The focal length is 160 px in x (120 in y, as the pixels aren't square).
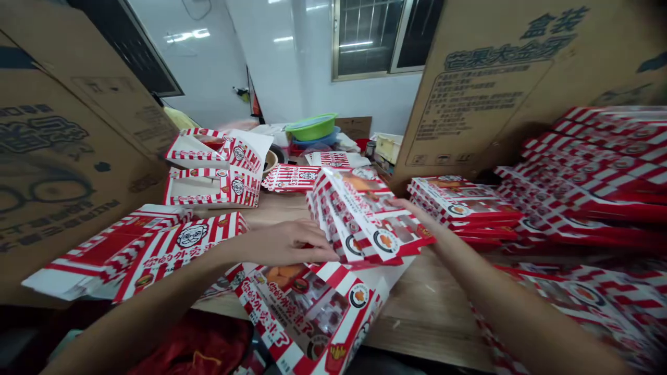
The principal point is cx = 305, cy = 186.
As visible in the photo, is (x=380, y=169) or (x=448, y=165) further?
(x=380, y=169)

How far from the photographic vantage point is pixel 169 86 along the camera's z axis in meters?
1.824

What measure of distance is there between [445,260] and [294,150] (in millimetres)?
912

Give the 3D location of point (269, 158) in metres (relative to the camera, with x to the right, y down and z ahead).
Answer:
(-0.196, -0.199, 0.882)

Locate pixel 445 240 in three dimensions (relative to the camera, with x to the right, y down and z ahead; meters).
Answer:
(0.223, 0.115, 0.262)

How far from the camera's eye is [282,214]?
572 mm

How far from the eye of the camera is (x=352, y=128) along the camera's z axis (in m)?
1.918

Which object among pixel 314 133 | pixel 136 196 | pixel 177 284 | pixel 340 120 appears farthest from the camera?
pixel 340 120

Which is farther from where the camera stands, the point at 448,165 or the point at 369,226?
the point at 448,165

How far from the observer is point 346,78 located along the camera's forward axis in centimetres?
159.9

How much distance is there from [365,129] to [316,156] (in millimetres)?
1392

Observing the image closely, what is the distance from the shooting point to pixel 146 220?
461mm

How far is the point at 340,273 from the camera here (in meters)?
0.191

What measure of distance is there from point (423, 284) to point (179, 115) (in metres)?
1.946

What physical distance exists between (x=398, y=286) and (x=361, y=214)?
0.969 feet

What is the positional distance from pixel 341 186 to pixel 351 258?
0.446 ft

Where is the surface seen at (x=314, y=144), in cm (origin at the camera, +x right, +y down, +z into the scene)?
(4.9, -30.3, 89.0)

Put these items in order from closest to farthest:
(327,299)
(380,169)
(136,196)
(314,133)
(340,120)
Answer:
(327,299) → (136,196) → (380,169) → (314,133) → (340,120)

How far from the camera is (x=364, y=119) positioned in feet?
5.932

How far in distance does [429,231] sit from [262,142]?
73.1cm

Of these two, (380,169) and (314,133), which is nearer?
(380,169)

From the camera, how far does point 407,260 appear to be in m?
0.364

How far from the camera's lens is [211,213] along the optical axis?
0.654 m
